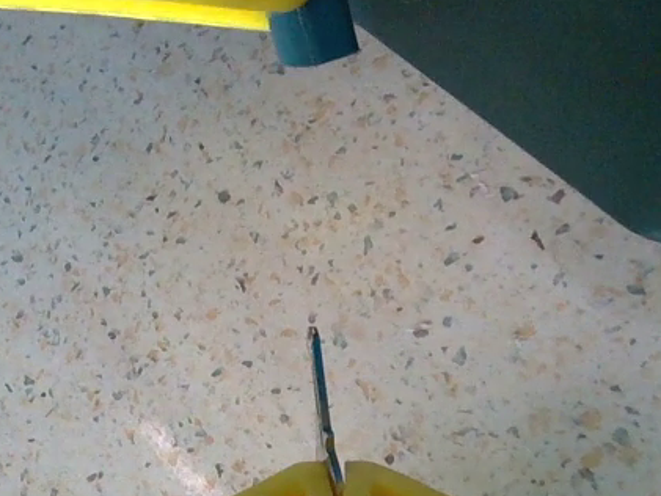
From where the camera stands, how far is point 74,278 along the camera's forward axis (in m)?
0.171

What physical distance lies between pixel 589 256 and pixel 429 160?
4.1 cm

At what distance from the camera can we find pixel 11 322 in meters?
0.176

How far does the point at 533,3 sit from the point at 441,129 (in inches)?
2.28

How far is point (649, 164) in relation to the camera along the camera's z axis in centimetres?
8.2

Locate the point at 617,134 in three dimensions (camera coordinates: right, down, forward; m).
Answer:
(0.040, -0.016, 0.085)

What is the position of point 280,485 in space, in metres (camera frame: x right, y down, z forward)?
(-0.007, 0.032, 0.081)

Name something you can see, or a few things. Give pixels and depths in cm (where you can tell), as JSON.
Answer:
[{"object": "key", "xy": [322, 396]}, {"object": "small blue-grey block", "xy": [313, 32], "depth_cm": 8.4}]

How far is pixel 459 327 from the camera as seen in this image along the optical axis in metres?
0.128

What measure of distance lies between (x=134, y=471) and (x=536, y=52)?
0.418 ft

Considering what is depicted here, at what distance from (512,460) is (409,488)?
46 millimetres

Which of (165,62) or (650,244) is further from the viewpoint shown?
(165,62)

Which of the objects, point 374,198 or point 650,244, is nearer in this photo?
point 650,244

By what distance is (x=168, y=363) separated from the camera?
152 millimetres

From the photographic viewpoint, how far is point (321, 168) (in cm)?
15.1

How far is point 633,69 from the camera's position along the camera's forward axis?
0.253 ft

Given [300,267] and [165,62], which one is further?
[165,62]

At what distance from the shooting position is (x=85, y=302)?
16.7 centimetres
